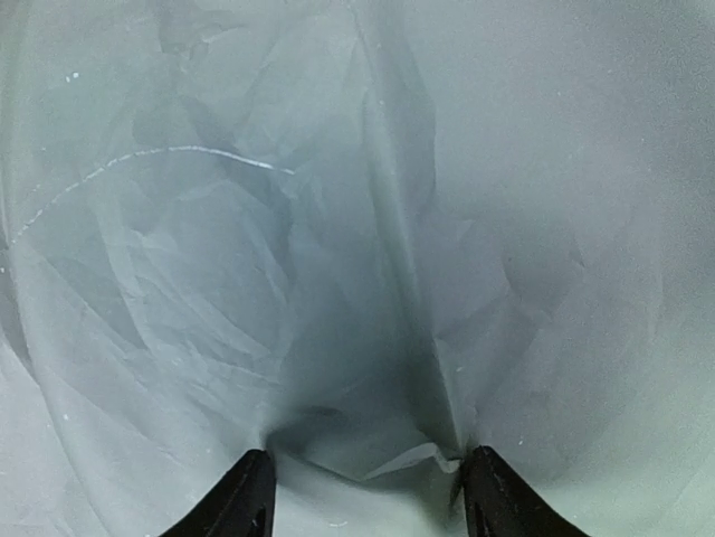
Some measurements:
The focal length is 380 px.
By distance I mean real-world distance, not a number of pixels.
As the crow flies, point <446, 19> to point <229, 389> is 0.109 m.
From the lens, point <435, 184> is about 0.084 m away.
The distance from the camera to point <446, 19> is 0.079 m.
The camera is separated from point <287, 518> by 0.095 m.
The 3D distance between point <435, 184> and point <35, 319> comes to 0.130 m.
